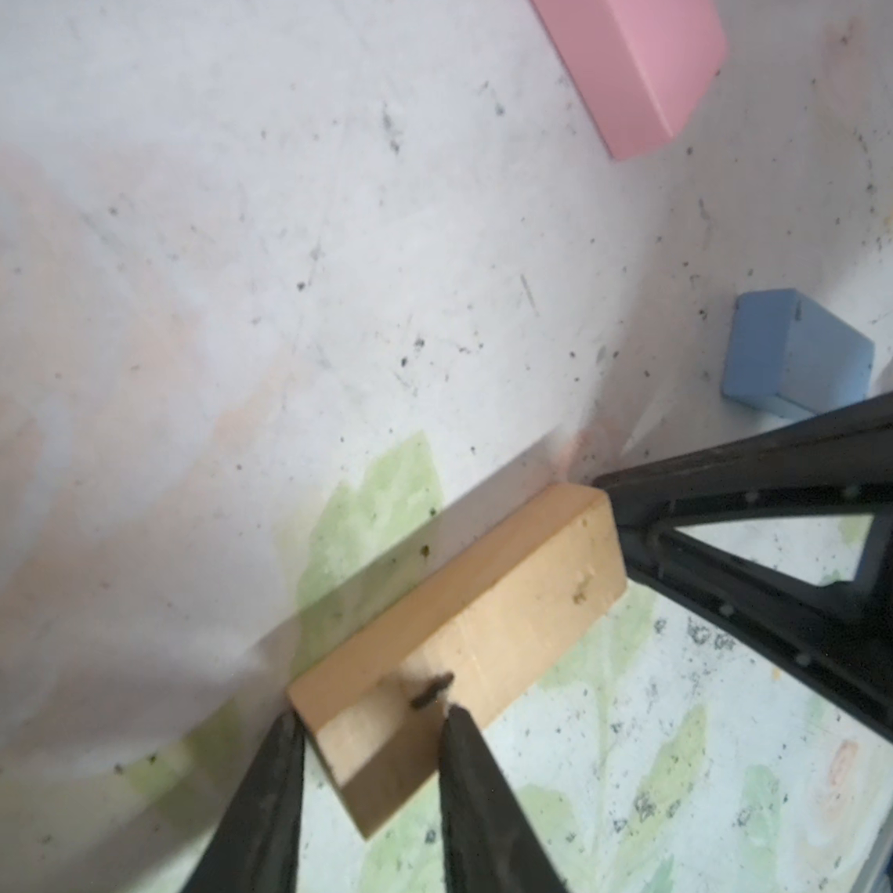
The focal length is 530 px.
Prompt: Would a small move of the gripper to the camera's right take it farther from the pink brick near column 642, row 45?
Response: no

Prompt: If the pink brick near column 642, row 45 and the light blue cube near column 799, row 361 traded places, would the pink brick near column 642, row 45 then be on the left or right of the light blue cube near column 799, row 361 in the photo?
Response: right

